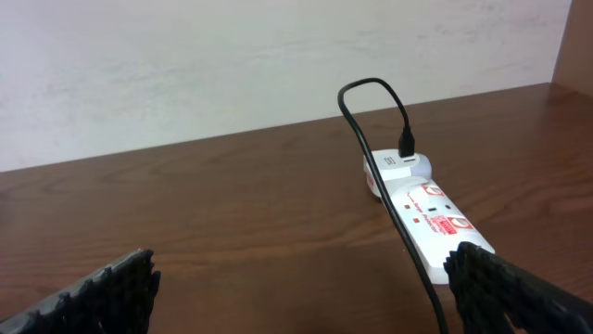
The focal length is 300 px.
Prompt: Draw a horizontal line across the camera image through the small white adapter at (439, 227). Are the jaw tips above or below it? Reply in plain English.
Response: In the camera image, the jaw tips are below the small white adapter at (439, 227).

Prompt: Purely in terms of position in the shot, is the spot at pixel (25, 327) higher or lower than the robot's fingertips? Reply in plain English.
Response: In the shot, the spot at pixel (25, 327) appears lower than the robot's fingertips.

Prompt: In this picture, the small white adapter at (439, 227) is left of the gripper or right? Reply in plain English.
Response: To center on the small white adapter at (439, 227), the arm must translate right.

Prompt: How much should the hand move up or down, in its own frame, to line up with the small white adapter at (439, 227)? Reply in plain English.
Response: For the arm to point straight at the small white adapter at (439, 227), its up/down shift in the tool frame is 10.3 centimetres down.

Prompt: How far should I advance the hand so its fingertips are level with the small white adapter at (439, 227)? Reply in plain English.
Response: For the fingertips to be even with the small white adapter at (439, 227), the arm must advance 16.7 centimetres.

